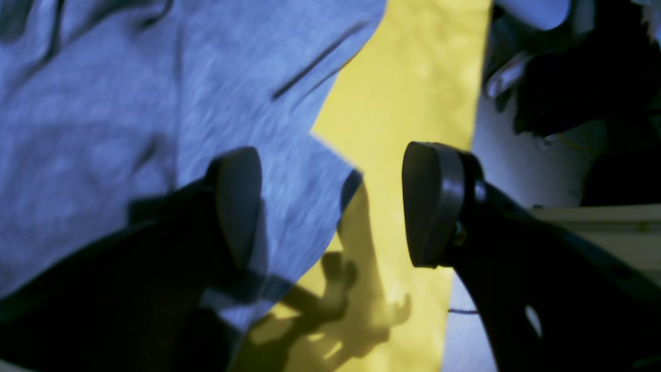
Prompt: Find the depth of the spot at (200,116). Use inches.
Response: 5.3

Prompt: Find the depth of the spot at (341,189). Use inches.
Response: 6.3

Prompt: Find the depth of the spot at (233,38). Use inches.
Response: 5.7

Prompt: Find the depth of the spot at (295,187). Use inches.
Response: 5.8

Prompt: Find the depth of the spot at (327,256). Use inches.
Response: 6.0

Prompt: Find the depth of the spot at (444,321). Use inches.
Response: 7.1

